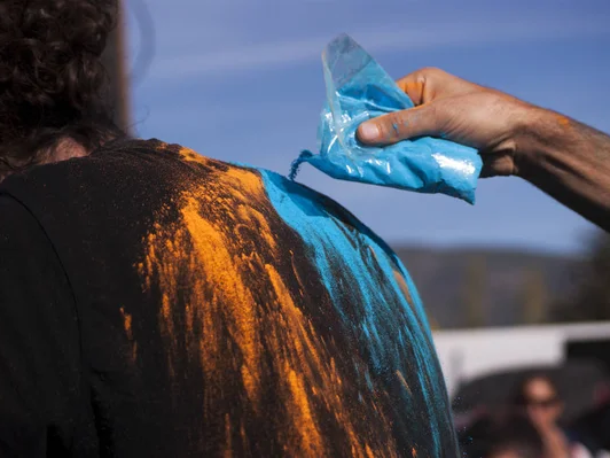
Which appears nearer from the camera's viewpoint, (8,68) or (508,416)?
(8,68)

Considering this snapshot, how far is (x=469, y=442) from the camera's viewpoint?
77.2 inches

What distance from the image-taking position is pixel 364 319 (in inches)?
57.1

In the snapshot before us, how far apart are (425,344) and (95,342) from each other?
0.73 metres

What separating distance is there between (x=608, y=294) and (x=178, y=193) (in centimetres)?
2878

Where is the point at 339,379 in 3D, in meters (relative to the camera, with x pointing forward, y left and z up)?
(1.33, -0.06, -0.24)

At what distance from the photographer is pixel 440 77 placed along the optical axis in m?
1.89

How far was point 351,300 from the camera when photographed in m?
1.45

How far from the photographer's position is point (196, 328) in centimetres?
121

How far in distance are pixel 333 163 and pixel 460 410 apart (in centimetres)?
77

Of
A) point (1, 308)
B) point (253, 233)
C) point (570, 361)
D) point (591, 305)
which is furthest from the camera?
point (591, 305)

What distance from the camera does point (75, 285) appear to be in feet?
3.85

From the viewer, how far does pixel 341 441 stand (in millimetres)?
1278

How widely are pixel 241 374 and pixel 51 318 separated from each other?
280 millimetres

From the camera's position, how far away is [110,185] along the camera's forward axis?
4.24 ft

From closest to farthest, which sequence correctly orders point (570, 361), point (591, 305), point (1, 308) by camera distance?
point (1, 308) → point (570, 361) → point (591, 305)

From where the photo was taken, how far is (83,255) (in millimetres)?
1196

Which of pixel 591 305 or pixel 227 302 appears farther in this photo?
pixel 591 305

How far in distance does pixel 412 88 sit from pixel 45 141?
0.82 meters

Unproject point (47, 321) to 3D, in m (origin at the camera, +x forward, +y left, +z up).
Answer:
(1.15, 0.36, -0.13)

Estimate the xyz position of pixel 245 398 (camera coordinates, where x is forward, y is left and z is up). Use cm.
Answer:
(120, 9, -25)

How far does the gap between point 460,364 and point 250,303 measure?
41.6 ft

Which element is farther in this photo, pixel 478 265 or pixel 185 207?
pixel 478 265
